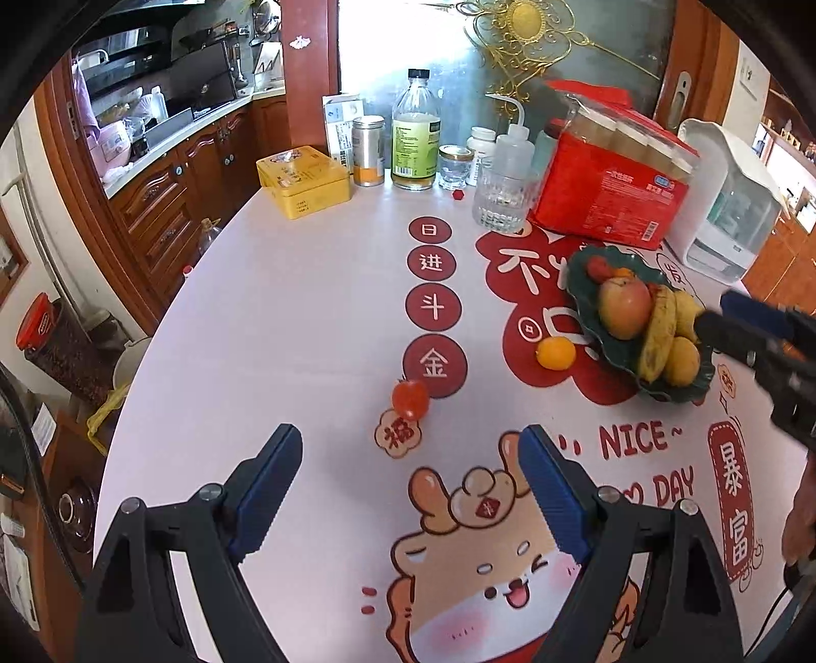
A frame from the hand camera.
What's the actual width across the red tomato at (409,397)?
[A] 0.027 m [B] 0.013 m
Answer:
A
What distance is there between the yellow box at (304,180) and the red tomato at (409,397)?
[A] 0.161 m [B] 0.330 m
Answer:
B
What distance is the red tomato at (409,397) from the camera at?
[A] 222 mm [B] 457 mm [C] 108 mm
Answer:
A
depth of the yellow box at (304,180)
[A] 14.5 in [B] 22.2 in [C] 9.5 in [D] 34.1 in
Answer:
A
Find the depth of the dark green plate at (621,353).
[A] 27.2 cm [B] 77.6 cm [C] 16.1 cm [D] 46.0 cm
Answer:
A
